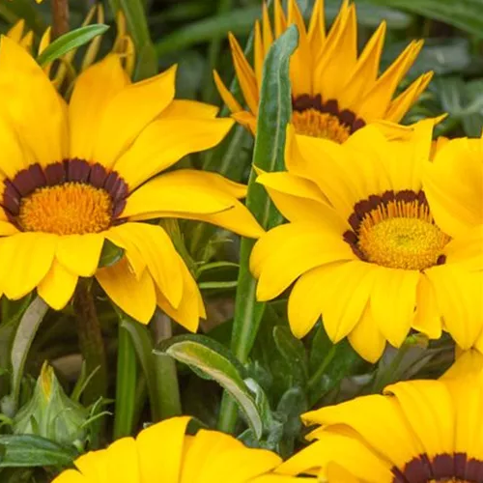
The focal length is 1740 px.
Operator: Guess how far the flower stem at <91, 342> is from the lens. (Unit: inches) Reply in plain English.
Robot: In this image, the depth of the flower stem at <91, 342> is roughly 16.0 inches.
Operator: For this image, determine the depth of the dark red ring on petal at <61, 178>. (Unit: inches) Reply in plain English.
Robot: Looking through the camera, the dark red ring on petal at <61, 178> is about 15.8 inches away.
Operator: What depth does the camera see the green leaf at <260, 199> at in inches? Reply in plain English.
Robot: The z-distance from the camera to the green leaf at <260, 199> is 15.5 inches.
